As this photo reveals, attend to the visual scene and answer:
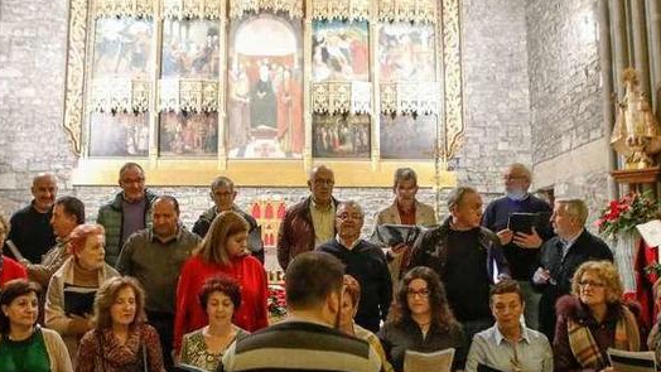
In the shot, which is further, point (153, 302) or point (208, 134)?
point (208, 134)

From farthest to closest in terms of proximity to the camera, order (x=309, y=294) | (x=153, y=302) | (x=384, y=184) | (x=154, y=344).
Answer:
(x=384, y=184) > (x=153, y=302) > (x=154, y=344) > (x=309, y=294)

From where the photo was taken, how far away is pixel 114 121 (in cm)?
1271

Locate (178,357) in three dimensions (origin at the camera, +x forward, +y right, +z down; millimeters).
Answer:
(3756, -739, 831)

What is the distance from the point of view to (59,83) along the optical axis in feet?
42.1

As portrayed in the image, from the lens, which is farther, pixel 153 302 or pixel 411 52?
pixel 411 52

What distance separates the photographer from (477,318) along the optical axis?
4.67 meters

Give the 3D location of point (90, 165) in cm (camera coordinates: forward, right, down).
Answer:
(1256, -397, -34)

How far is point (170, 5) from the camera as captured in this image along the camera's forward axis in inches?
508

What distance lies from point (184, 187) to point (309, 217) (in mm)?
7543

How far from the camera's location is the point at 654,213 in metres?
7.66

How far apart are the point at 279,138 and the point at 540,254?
26.1 ft

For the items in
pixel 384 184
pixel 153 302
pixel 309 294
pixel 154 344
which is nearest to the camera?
pixel 309 294

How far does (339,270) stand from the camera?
89.7 inches

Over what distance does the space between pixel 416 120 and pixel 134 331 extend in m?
9.80

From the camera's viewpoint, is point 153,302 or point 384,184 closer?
point 153,302

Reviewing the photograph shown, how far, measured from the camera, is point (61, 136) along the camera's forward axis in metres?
12.8

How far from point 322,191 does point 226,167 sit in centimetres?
747

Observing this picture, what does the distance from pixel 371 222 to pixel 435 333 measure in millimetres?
8763

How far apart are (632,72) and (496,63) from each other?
4880 millimetres

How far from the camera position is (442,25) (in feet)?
43.7

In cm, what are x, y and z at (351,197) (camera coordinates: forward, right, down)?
(1270, 34, 18)

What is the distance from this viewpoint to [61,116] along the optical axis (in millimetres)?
12756
